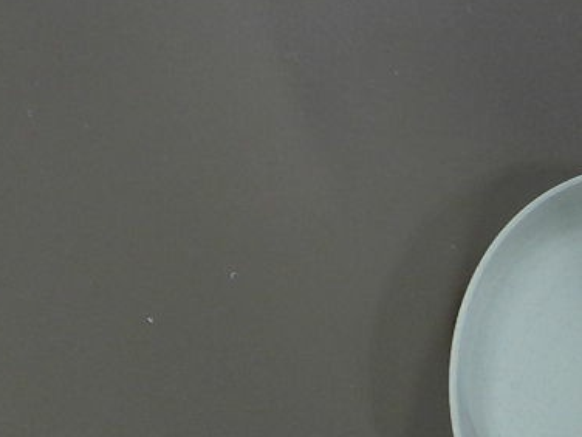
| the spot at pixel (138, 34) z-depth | 32.3cm |
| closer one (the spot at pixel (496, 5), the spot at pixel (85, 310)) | the spot at pixel (85, 310) |
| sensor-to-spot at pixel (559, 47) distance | 36.1cm |
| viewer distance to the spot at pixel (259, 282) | 31.8cm |
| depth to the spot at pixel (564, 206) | 33.7cm |
